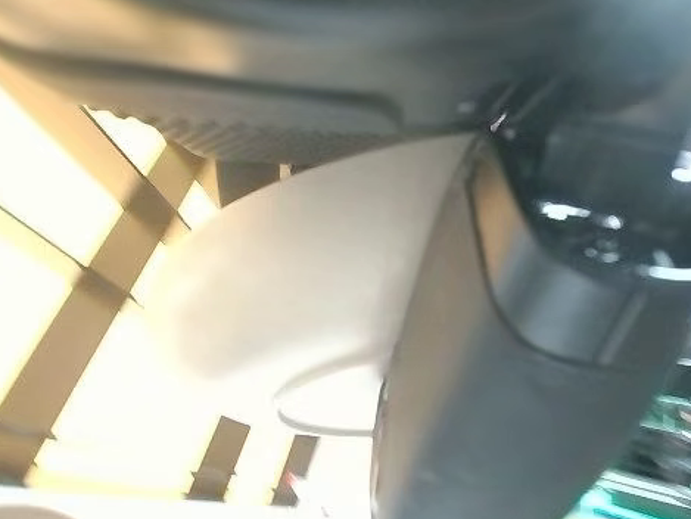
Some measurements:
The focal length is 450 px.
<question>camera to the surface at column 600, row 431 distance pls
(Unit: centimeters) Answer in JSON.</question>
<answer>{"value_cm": 5.6}</answer>
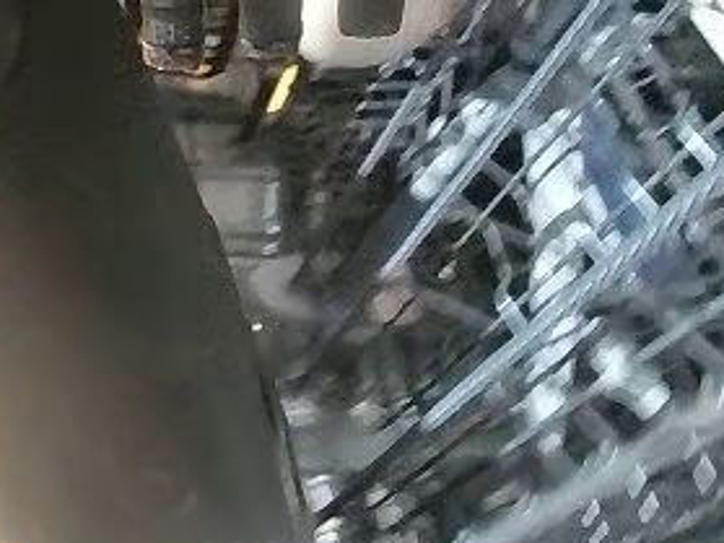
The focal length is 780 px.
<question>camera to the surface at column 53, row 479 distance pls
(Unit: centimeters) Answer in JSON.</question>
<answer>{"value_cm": 7.7}</answer>
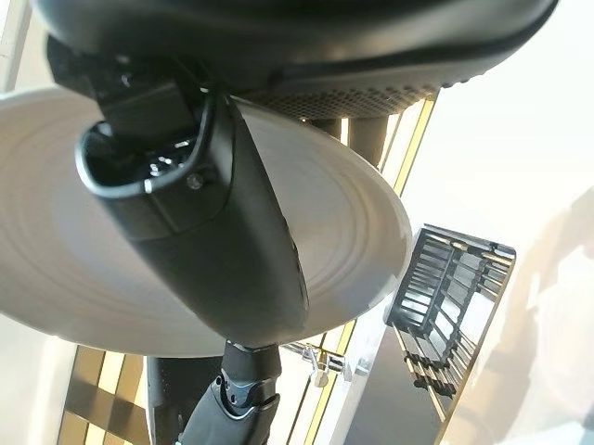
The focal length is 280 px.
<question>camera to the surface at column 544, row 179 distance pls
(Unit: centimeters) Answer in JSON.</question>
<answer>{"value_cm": 25.5}</answer>
